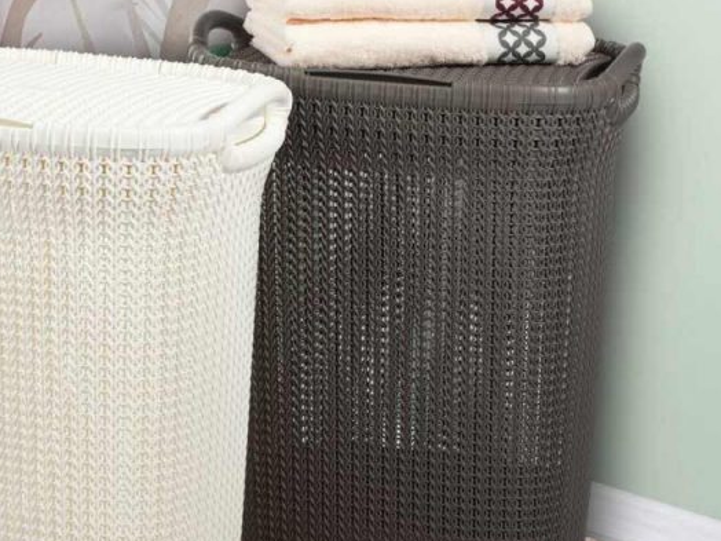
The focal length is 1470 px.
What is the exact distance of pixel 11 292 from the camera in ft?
3.42

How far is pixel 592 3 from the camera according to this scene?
141cm

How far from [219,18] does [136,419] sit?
1.65ft

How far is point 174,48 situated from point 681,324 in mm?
588

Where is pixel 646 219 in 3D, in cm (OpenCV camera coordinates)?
(28, -5, 147)

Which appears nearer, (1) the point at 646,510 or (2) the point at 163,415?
(2) the point at 163,415

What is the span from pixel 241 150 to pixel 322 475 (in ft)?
1.23

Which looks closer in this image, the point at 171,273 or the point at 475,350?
the point at 171,273

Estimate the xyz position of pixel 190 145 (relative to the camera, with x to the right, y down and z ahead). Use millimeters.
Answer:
(-116, -85, 1003)

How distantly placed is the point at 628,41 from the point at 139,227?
614 millimetres

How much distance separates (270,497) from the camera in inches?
52.6

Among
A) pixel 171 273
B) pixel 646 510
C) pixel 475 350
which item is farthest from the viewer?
pixel 646 510

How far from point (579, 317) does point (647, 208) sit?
0.74 feet

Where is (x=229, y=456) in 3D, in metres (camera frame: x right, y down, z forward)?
(-0.10, 0.15, 1.17)

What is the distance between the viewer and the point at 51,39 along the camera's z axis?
4.72 ft

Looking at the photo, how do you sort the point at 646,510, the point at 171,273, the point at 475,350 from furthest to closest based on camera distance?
the point at 646,510 > the point at 475,350 > the point at 171,273

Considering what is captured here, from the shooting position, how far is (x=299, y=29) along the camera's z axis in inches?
49.4

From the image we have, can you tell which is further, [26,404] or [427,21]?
[427,21]

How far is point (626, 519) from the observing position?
155cm

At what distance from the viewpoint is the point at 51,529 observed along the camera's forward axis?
1.10 meters

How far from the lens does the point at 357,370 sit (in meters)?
1.28

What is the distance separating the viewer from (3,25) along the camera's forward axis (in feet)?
4.63

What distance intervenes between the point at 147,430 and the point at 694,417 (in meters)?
0.64
